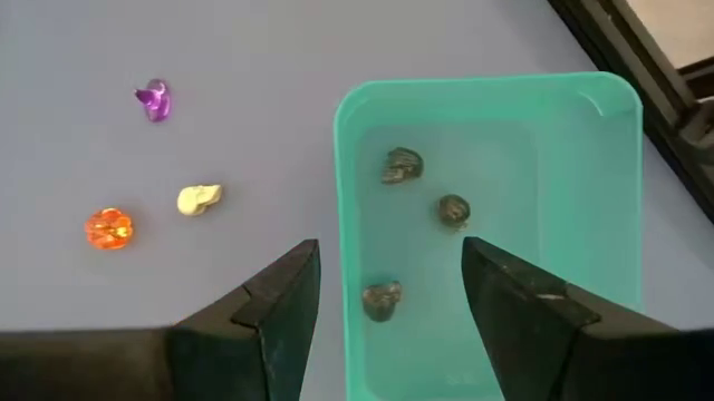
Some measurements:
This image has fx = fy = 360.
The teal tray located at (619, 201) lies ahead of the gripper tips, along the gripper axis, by 49 millimetres.
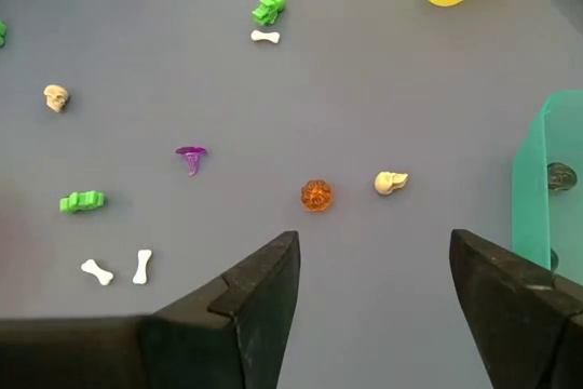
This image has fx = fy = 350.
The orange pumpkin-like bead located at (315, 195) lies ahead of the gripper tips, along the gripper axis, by 145 millimetres.
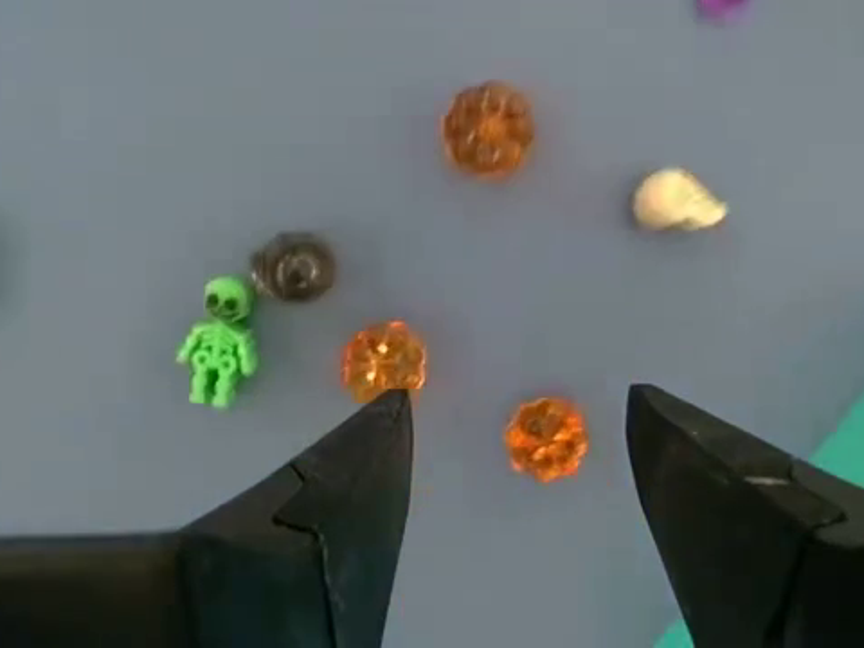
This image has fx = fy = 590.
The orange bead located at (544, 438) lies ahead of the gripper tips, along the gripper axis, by 50 millimetres.
